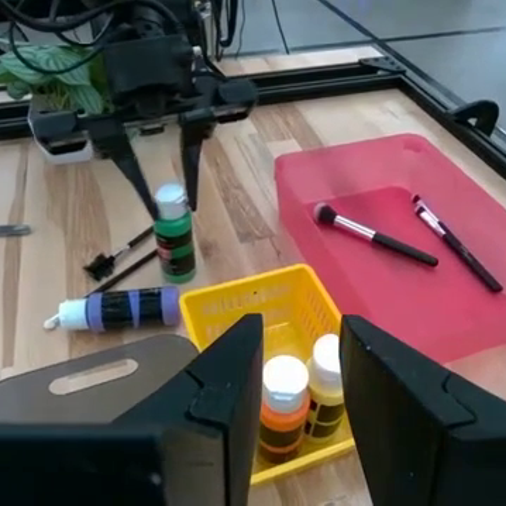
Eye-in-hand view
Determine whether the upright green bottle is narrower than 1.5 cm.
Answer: No
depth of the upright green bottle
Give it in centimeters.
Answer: Approx. 39.8 cm
